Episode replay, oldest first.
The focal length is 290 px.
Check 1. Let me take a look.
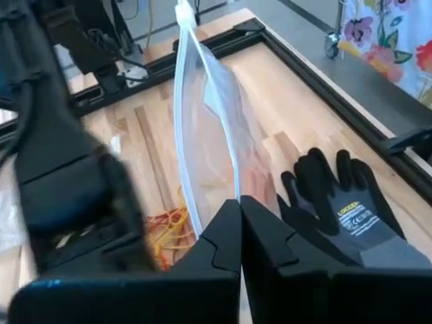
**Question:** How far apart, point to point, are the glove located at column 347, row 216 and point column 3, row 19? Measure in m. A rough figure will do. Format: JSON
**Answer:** {"answer_m": 0.43}

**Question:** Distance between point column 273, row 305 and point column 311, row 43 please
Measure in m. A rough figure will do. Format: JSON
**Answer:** {"answer_m": 2.18}

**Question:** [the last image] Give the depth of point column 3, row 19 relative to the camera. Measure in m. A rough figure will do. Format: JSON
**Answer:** {"answer_m": 0.25}

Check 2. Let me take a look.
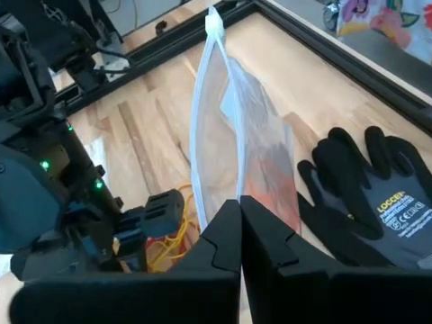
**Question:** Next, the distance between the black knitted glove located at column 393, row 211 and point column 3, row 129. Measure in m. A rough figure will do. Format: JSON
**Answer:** {"answer_m": 0.34}

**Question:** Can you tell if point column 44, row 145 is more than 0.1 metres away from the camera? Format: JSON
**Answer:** {"answer": true}

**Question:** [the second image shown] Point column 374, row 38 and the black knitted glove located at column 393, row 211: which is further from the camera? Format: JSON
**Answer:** {"answer": "point column 374, row 38"}

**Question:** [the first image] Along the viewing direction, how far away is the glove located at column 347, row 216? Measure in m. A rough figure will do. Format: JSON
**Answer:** {"answer_m": 0.38}

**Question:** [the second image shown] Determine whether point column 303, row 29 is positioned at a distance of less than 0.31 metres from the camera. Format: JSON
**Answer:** {"answer": false}

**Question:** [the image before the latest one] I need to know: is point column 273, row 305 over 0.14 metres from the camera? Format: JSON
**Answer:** {"answer": false}

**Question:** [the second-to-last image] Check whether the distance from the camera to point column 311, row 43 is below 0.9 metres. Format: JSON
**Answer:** {"answer": false}

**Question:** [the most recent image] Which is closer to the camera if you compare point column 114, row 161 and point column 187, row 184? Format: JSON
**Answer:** {"answer": "point column 187, row 184"}

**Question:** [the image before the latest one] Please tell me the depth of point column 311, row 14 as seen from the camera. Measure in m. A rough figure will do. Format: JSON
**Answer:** {"answer_m": 2.19}

